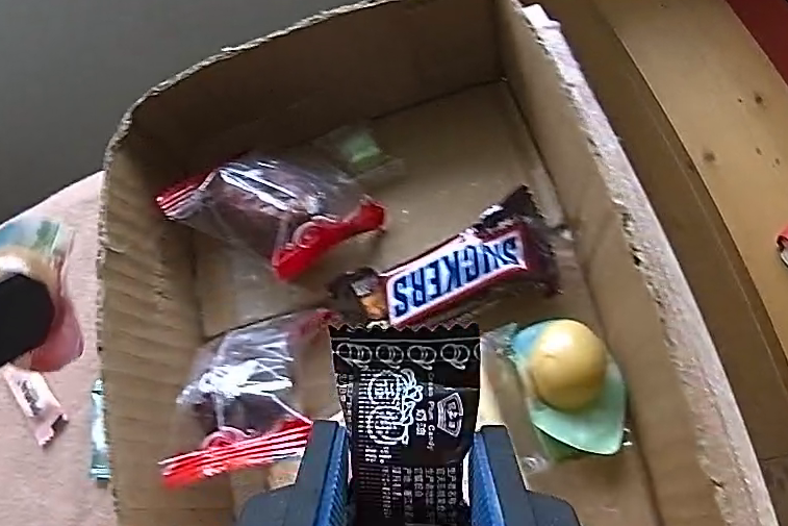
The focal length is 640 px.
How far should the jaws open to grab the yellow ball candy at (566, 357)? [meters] About 0.027 metres.
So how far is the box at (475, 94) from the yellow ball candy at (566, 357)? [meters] About 0.129 metres.
